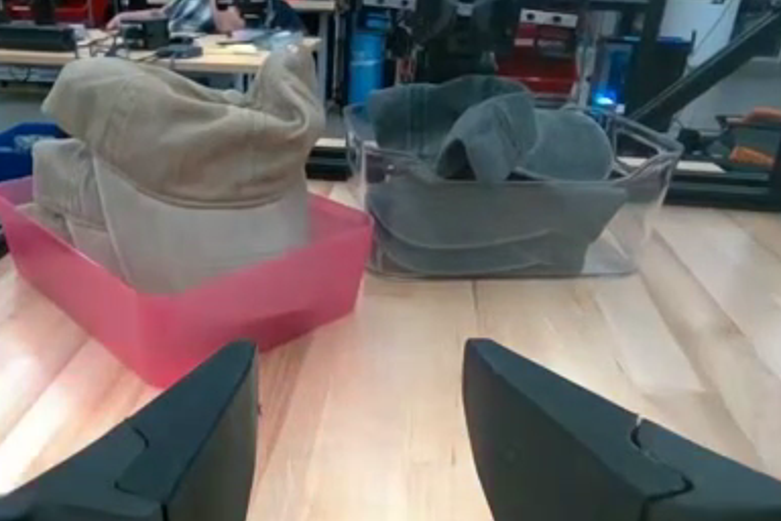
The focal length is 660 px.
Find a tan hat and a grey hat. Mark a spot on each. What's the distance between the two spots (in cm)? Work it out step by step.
Tan hat: at (182, 161), depth ≈ 41.5 cm
Grey hat: at (493, 133), depth ≈ 47.6 cm
Offset across the image ≈ 21.6 cm
Depth offset = 47.6 - 41.5 = 6.1 cm
Distance = √(offset across the image² + depth offset²) = √(21.6² + 6.1²) = 22.4 cm
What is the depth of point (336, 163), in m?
0.754
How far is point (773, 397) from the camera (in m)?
0.392
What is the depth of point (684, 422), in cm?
37.0
